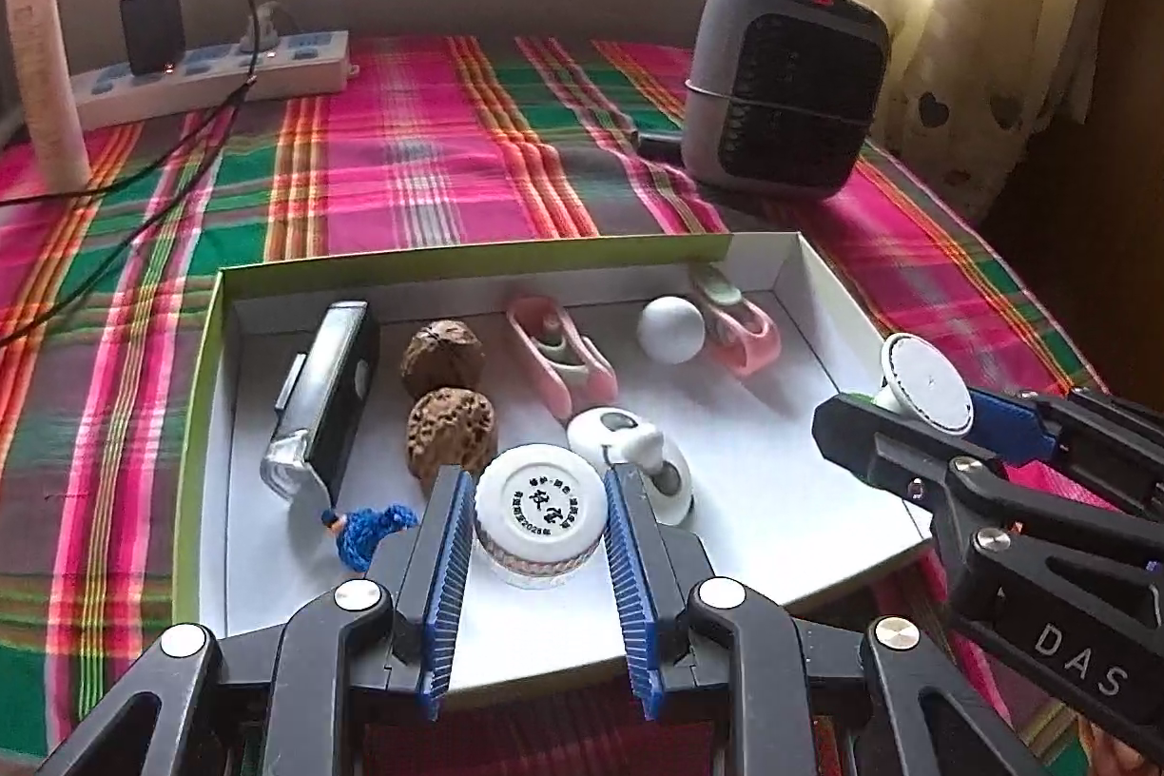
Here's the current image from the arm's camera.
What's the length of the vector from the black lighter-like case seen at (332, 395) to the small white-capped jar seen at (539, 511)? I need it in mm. Around 83 millimetres, point to point.
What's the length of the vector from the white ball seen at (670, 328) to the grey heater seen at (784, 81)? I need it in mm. Around 170 millimetres, point to point.
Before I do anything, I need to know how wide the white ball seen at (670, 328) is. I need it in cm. Approximately 2.7 centimetres.
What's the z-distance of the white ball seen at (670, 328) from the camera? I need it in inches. 8.4 inches.
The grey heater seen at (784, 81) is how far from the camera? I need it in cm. It's 27.7 centimetres away.
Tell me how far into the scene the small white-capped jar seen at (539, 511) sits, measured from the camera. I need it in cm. Approximately 11.2 centimetres.
